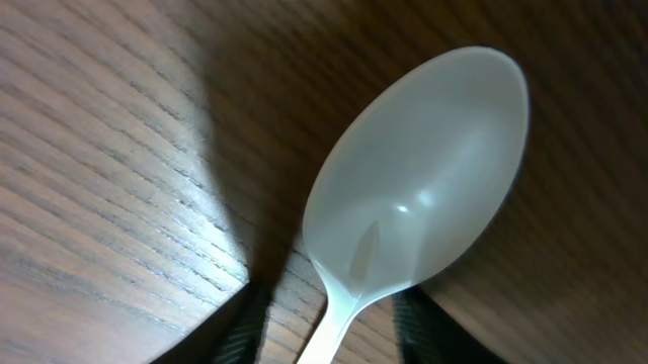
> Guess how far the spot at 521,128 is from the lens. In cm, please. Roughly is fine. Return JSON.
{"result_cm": 7}
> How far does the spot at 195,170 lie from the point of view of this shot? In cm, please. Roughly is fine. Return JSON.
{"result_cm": 8}
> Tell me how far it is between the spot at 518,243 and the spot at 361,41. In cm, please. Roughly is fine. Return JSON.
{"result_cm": 7}
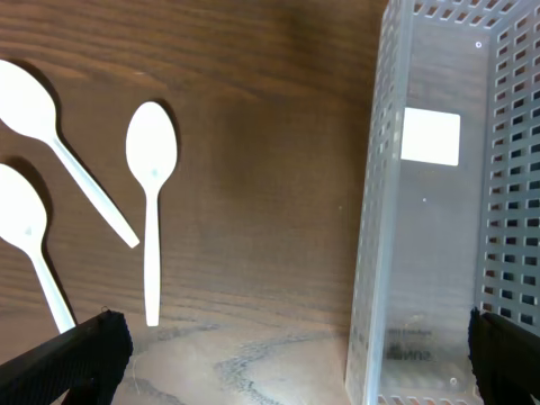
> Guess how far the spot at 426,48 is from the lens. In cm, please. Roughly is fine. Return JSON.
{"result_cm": 31}
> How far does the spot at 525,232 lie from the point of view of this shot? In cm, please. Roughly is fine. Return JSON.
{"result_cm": 25}
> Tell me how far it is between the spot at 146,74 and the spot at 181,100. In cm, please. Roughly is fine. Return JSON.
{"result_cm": 3}
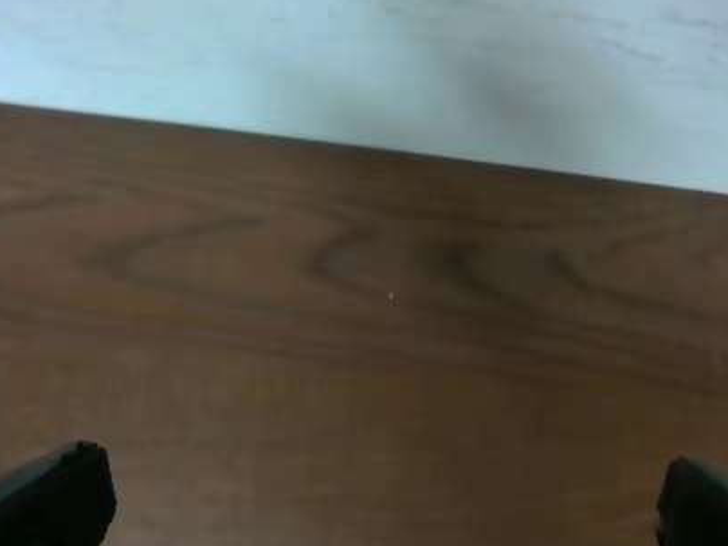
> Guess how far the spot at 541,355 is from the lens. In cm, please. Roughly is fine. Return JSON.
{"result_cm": 39}
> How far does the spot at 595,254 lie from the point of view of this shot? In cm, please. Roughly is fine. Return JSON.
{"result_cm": 42}
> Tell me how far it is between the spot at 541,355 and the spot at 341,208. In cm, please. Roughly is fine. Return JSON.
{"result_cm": 17}
